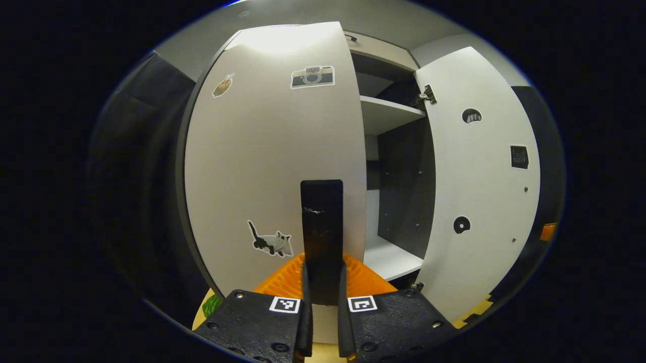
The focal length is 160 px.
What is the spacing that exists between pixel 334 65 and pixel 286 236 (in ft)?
0.771

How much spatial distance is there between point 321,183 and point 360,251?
0.094m

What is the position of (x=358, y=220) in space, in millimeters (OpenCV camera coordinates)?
(34, 39, 147)

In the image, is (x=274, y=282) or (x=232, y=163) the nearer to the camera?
(x=274, y=282)

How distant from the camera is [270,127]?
15.8 cm

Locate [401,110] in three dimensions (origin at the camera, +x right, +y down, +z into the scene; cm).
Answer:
(18.8, -19.8, 31.2)

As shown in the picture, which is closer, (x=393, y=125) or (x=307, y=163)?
(x=307, y=163)

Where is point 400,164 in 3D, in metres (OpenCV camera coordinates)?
(0.245, -0.068, 0.463)

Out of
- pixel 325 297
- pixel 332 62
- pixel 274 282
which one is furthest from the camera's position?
pixel 332 62

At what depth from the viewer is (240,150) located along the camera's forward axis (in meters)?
0.164

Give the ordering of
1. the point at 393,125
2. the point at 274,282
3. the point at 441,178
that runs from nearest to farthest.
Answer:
the point at 274,282 < the point at 441,178 < the point at 393,125

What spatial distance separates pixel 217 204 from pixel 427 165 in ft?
1.448

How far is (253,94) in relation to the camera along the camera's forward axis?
0.160 m

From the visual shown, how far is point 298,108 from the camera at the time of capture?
15.5cm

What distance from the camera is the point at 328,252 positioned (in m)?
0.111

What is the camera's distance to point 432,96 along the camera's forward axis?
268 mm

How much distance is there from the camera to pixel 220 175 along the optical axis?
170 mm

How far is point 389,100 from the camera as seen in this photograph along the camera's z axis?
44.7 cm

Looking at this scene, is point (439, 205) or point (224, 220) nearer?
point (224, 220)

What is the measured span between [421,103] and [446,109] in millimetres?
89

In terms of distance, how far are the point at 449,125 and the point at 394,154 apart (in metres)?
0.248

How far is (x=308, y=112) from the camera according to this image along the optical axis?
154 millimetres

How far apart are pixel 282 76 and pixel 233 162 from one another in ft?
0.441
